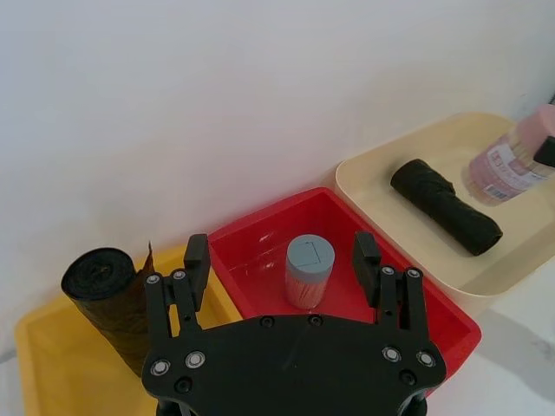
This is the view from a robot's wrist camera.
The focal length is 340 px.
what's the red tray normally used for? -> It's used for holding and sorting small items.
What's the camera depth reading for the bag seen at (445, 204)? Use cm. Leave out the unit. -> 48.1
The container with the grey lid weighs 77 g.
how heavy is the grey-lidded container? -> 77 g
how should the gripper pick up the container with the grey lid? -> Grip its sides gently, keep it upright
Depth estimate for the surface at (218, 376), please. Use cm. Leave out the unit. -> 9.6
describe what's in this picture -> A black gripper is over yellow, red and cream trays on a white surface, with black rolls and a grey-lidded container in them and a pink-lidded container at the right edge.
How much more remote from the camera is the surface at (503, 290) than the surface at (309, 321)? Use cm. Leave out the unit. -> 24.3
